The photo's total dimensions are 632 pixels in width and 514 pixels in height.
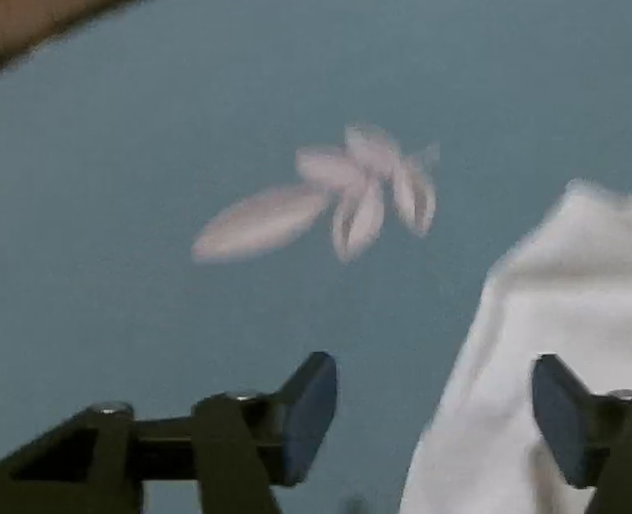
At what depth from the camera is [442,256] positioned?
256 millimetres

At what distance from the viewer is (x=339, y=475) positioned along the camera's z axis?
209mm

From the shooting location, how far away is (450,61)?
0.340m

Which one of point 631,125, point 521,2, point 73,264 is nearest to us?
point 631,125

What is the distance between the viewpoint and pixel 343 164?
0.306 meters

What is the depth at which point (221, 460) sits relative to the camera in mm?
85

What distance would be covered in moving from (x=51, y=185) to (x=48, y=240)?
51mm

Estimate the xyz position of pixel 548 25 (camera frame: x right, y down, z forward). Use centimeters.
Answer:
(14.1, -14.5, 34.2)

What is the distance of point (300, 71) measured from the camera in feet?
1.217

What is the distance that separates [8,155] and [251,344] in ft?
0.911

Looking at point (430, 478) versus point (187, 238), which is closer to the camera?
point (430, 478)

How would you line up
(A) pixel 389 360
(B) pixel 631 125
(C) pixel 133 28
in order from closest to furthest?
(A) pixel 389 360
(B) pixel 631 125
(C) pixel 133 28

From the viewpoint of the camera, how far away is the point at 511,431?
0.188 m

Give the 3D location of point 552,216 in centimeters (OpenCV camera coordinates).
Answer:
(10.2, -1.8, 25.2)

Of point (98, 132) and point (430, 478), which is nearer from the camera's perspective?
point (430, 478)

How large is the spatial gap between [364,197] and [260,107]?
10.7 centimetres

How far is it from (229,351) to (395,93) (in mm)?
173

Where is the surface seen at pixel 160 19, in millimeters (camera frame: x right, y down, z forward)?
(-137, -195, 479)

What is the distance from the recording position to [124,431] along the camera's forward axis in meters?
0.092

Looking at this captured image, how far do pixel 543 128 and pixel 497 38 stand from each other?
0.091 meters

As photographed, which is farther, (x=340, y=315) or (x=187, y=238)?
(x=187, y=238)

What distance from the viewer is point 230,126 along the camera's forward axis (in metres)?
0.352

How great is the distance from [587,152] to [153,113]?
0.877ft
